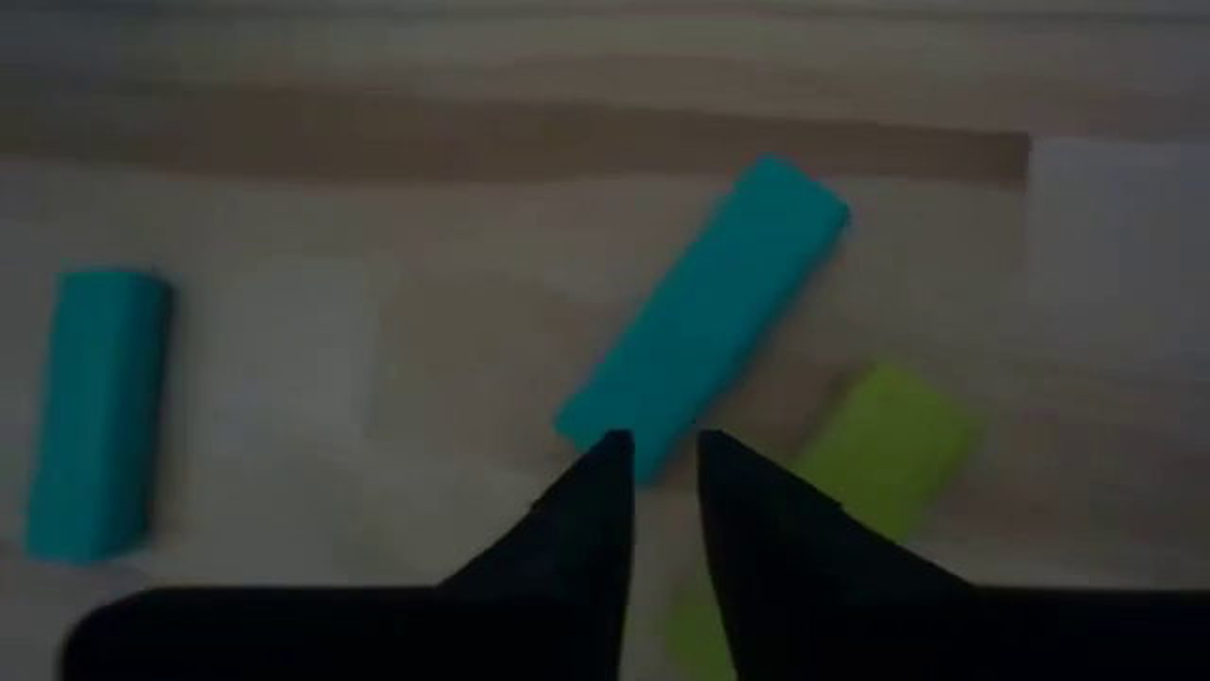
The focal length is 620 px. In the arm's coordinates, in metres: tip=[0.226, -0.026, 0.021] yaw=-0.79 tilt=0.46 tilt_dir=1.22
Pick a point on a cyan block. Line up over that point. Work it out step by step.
Cyan block: at (700, 324)
Going straight down, the gripper lands at: (682, 437)
Gap right in the image ≈ 0.004 m
Gap up in the image ≈ 0.024 m
Image right, in the arm's axes = (cos(yaw), sin(yaw)) = (cos(-0.79), sin(-0.79)) = (0.704, -0.710)
Image up, in the arm's axes = (-sin(yaw), cos(yaw)) = (0.710, 0.704)
Move = gap right × image right + gap up × image up = 0.004 × (0.704, -0.710) + 0.024 × (0.710, 0.704) = (0.020, 0.014) m
Target = tip + move = (0.226, -0.026) + (0.020, 0.014) = (0.246, -0.012) m
Distance to move = √(0.020² + 0.014²) = 0.024 m
Lined up before moving (within 0.02 m)? 0.024 ≥ 0.02, so no
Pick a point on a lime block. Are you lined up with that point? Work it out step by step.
Lime block: at (880, 445)
Going straight down, the gripper lands at: (682, 437)
Gap right in the image ≈ 0.041 m
Gap up in the image ≈ -0.001 m
Image right, in the arm's axes = (cos(yaw), sin(yaw)) = (cos(-0.79), sin(-0.79)) = (0.704, -0.710)
Image up, in the arm's axes = (-sin(yaw), cos(yaw)) = (0.710, 0.704)
Move = gap right × image right + gap up × image up = 0.041 × (0.704, -0.710) + (-0.001) × (0.710, 0.704) = (0.028, -0.030) m
Target = tip + move = (0.226, -0.026) + (0.028, -0.030) = (0.254, -0.056) m
Distance to move = √(0.028² + (-0.030)²) = 0.041 m
Lined up (within 0.02 m)? 0.041 ≥ 0.02, so no
